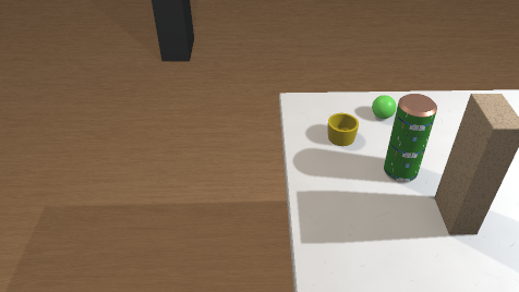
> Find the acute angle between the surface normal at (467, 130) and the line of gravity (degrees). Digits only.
90
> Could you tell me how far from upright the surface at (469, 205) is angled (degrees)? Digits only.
0
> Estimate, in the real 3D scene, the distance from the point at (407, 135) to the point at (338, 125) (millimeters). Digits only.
169
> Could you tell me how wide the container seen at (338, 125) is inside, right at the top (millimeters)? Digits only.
44
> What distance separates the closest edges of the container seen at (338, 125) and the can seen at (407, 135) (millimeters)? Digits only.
66
